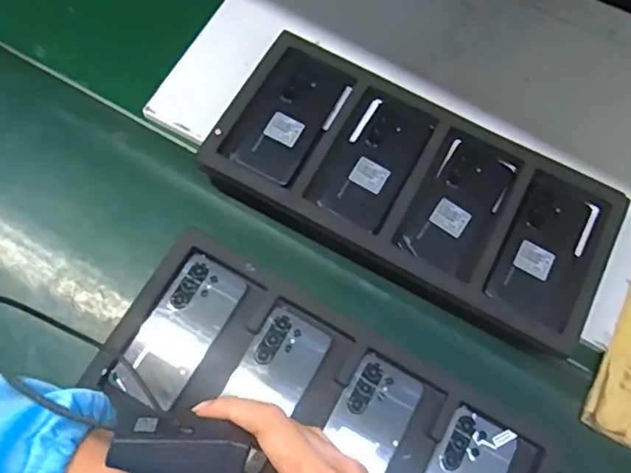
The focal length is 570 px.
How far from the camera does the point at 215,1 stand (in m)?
0.939

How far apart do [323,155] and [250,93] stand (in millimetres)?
121

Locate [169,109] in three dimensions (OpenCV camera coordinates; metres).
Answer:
(-0.206, -0.179, 0.810)

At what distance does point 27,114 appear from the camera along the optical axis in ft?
2.608

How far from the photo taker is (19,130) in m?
0.792

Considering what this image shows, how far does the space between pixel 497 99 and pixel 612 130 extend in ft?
0.601

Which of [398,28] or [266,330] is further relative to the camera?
[398,28]

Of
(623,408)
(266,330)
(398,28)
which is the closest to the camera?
(266,330)

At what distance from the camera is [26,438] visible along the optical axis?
12.11 inches

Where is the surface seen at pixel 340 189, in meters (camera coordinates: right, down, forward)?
(0.031, -0.057, 0.696)

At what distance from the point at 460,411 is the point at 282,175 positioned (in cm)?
33.9

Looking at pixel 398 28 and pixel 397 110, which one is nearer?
pixel 397 110

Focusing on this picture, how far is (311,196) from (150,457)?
437mm

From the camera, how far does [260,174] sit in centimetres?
69.1

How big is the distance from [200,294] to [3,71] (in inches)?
18.45

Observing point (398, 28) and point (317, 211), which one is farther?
point (398, 28)

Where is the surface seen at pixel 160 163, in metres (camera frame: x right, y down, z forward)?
(-0.216, -0.101, 0.799)

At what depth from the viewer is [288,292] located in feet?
2.179

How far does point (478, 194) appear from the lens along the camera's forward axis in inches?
27.91

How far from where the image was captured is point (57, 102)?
0.800 m

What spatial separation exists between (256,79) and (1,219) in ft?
1.283

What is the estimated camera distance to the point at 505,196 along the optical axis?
0.711 meters

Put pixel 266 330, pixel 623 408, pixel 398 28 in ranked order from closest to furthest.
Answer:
pixel 266 330, pixel 623 408, pixel 398 28
